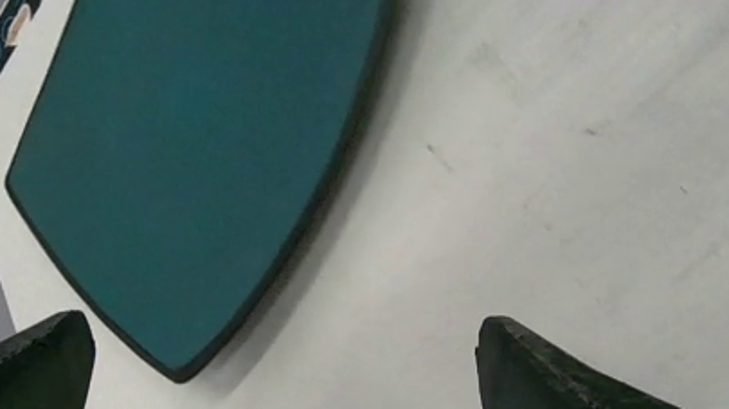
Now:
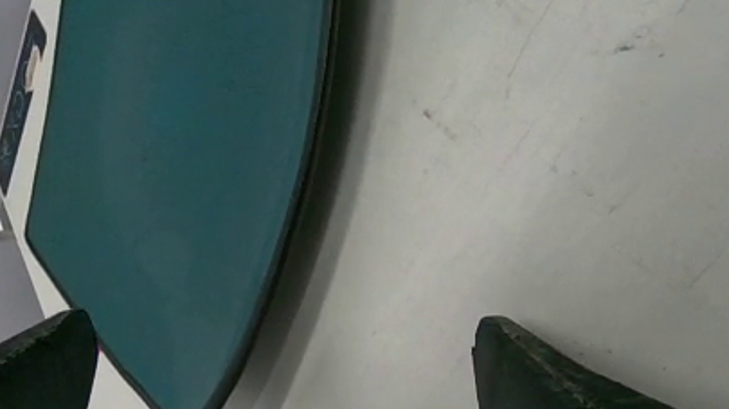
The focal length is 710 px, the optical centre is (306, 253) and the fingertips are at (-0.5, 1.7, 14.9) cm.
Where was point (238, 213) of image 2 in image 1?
[255, 199]
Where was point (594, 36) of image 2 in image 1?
[570, 119]
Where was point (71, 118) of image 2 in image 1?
[73, 84]
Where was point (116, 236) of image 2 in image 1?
[113, 201]
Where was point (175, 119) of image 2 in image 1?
[196, 109]
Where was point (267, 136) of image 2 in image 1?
[294, 141]
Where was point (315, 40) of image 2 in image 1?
[355, 78]
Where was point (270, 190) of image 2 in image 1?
[292, 185]
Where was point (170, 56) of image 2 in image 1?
[200, 54]
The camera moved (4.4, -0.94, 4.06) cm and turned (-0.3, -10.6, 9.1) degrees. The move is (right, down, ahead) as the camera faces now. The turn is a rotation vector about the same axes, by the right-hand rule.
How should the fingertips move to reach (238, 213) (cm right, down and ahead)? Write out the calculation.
In image 1: (255, 199)
Lens distortion: small
With the camera's turn undone = (255, 199) rotated by (0.3, 10.6, -9.1) degrees = (378, 193)
Shift in x = 378 - 238 = 140 px
Pixels from centre = 378 - 306 = 72 px
Depth = (focal length · move right - pixels from centre · move ahead) / shift = (710 · 4.4 - 72 · 4.06) / 140 = (3124 - 292.32) / 140 = 2831.68 / 140 = 20.2 cm
Right of the camera = (x - centre x) · depth / focal length = (238 - 306) · 20.2 / 710 = -1.9 cm
Down from the camera = (y - centre y) · depth / focal length = (213 - 253) · 20.2 / 710 = -1.1 cm
From the fingertips = (right, down, depth) - fingertips = (-1.9, -1.1, 20.2) - (-0.5, 1.7, 14.9) = (-1.4, -2.8, 5.3) cm
Between the fingers? no
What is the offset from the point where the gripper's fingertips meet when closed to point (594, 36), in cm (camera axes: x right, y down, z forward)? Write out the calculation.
In image 1: (570, 119)
Lens distortion: small
With the camera's turn undone = (570, 119) rotated by (0.3, 10.6, -9.1) degrees = (704, 48)
Shift in x = 704 - 594 = 110 px
Pixels from centre = 704 - 306 = 398 px
Depth = (focal length · move right - pixels from centre · move ahead) / shift = (710 · 4.4 - 398 · 4.06) / 110 = (3124 - 1615.88) / 110 = 1508.12 / 110 = 13.7 cm
Right of the camera = (x - centre x) · depth / focal length = (594 - 306) · 13.7 / 710 = 5.6 cm
Down from the camera = (y - centre y) · depth / focal length = (36 - 253) · 13.7 / 710 = -4.2 cm
From the fingertips = (right, down, depth) - fingertips = (5.6, -4.2, 13.7) - (-0.5, 1.7, 14.9) = (6.1, -5.9, -1.2) cm
Between the fingers? no
